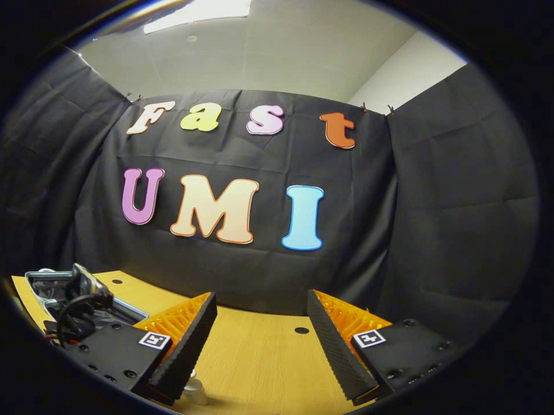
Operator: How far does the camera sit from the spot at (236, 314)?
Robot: Looks like 651 millimetres.
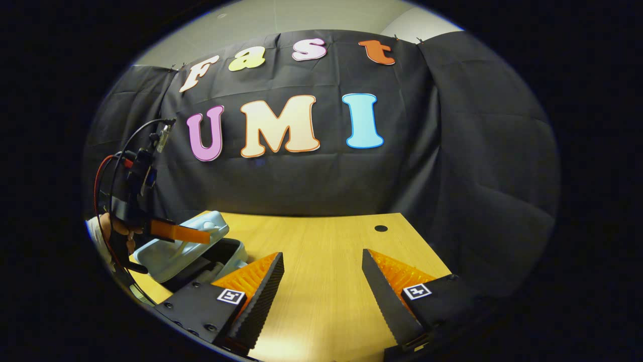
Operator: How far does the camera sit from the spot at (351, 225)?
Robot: Looks like 678 millimetres.
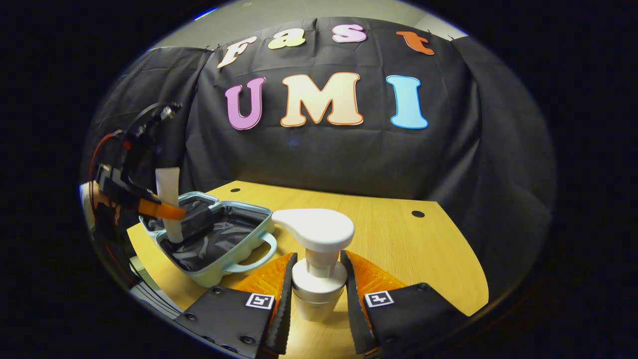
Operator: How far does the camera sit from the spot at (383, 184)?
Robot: Looks like 687 millimetres.
